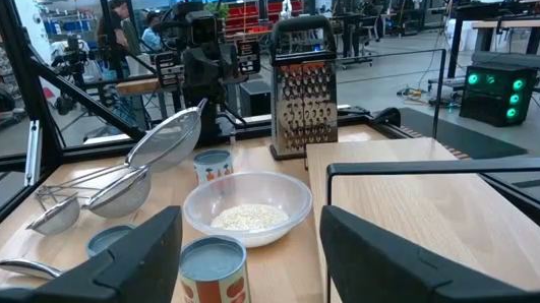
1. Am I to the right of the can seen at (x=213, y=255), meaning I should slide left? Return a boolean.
true
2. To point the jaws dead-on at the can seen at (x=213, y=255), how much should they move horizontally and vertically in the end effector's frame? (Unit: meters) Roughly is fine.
left: 0.02 m, then down: 0.13 m
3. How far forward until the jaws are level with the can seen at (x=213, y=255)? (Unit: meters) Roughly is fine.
0.16 m
